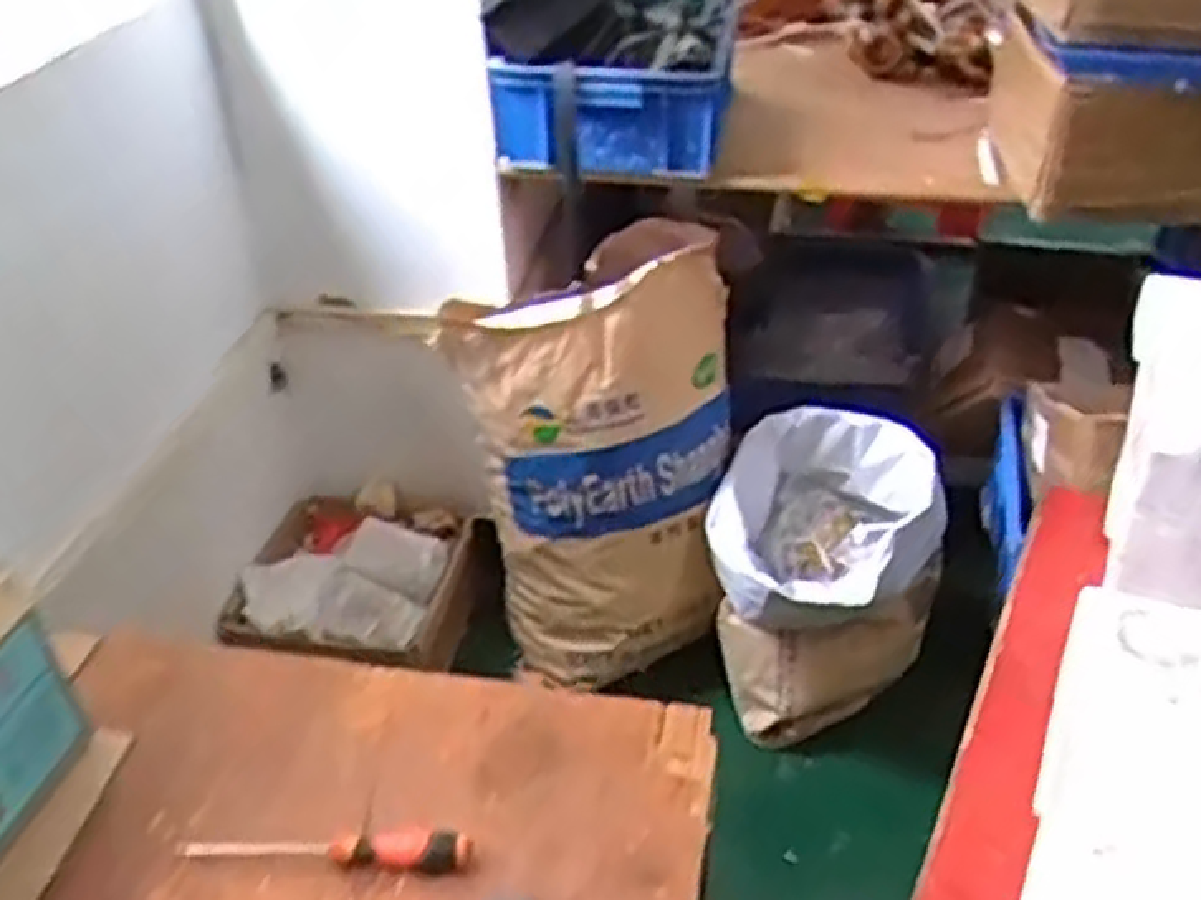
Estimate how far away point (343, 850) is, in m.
0.860
